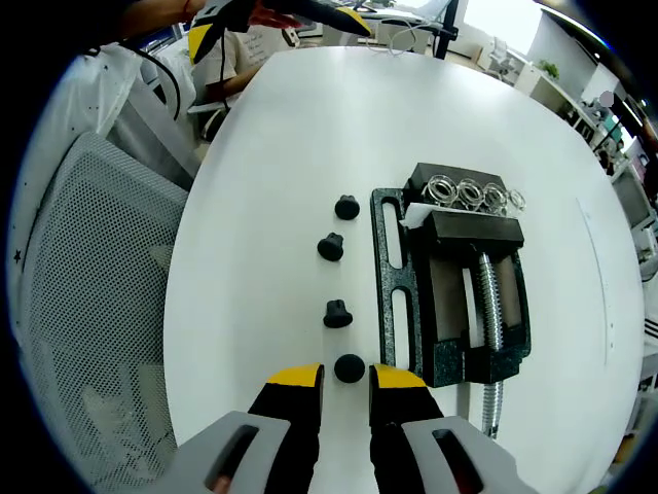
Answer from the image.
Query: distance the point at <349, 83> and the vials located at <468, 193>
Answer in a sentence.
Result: The point at <349, 83> and the vials located at <468, 193> are 26.7 cm apart.
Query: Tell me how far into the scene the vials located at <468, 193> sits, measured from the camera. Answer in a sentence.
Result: The camera sees the vials located at <468, 193> at a depth of 12.0 cm.
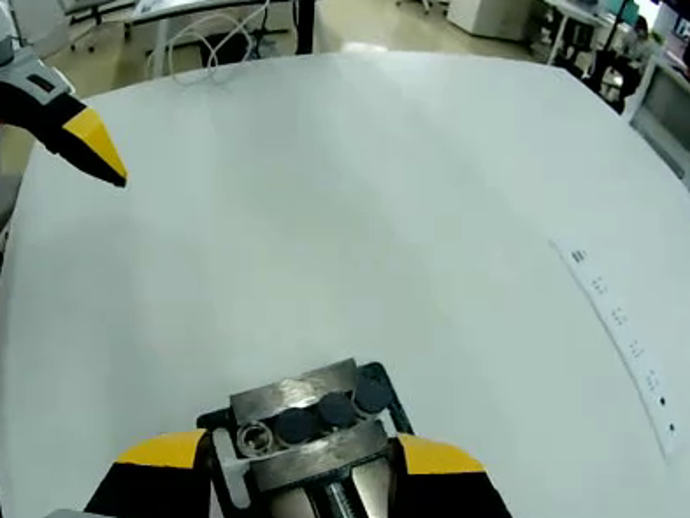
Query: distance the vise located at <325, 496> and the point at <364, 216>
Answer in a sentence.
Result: The vise located at <325, 496> and the point at <364, 216> are 25.0 cm apart.
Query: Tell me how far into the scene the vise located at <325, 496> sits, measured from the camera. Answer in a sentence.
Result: The camera sees the vise located at <325, 496> at a depth of 18.1 cm.
